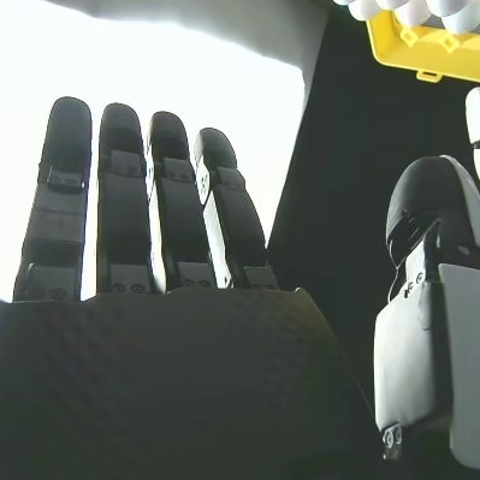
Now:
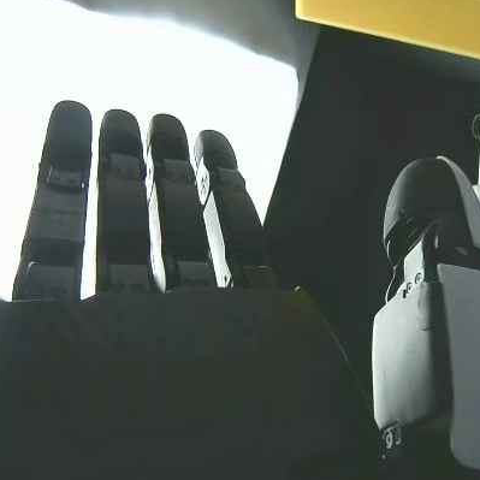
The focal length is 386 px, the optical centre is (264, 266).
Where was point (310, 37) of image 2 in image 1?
[316, 39]
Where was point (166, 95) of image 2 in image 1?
[173, 100]
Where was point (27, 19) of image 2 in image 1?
[33, 28]
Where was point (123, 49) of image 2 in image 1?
[129, 55]
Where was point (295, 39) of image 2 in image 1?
[301, 40]
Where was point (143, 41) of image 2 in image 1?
[149, 46]
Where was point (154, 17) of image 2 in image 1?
[160, 22]
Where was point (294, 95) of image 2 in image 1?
[300, 97]
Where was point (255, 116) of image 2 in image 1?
[262, 118]
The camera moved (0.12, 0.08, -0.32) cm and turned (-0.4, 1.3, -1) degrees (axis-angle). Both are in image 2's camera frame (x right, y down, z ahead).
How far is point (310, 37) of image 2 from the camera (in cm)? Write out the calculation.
In image 1: (316, 39)
Lens distortion: too large to triangulate
Depth by eye ≈ 56.5 cm
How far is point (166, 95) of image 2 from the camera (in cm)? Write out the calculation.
In image 1: (173, 100)
Lens distortion: small
With the camera's turn undone = (173, 100) rotated by (0.4, -1.3, 1) degrees = (166, 94)
Parallax in y = 94 − 95 = -1 px, too small to triangulate
Depth by eye ≈ 42.2 cm
